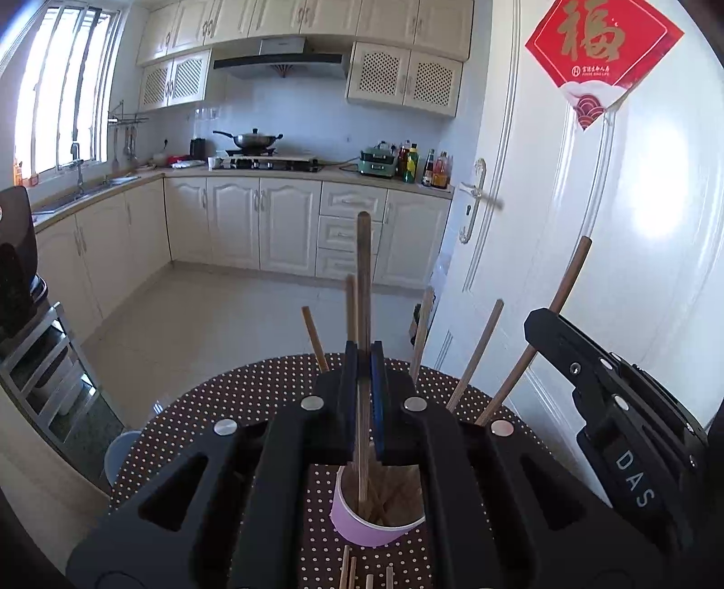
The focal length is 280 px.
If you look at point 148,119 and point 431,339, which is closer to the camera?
point 431,339

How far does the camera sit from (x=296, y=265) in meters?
1.795

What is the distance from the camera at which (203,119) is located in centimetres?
169.4

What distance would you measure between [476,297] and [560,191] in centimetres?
36.4

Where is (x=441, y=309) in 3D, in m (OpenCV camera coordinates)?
(0.250, 0.093, 0.872)

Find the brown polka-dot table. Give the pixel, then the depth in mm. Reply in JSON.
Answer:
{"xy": [226, 399], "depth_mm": 303}

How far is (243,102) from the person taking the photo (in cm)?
166.4

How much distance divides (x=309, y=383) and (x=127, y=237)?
1642 millimetres

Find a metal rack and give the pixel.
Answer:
(41, 363)

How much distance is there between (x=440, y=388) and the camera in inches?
14.75

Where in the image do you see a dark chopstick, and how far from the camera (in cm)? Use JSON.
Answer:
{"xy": [363, 272], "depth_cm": 11.0}

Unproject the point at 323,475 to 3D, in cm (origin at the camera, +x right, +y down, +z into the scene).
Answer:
(-4.3, 20.8, 24.2)

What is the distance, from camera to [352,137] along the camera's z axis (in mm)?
1853

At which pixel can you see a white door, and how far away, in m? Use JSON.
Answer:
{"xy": [588, 227], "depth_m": 0.337}

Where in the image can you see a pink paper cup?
(362,528)

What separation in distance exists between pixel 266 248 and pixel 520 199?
155.4 centimetres

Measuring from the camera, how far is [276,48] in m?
1.256

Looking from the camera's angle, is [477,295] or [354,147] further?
[354,147]

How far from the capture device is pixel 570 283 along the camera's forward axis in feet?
0.337

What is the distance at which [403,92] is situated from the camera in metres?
1.483

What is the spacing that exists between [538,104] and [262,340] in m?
1.455

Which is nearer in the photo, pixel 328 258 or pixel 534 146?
pixel 534 146
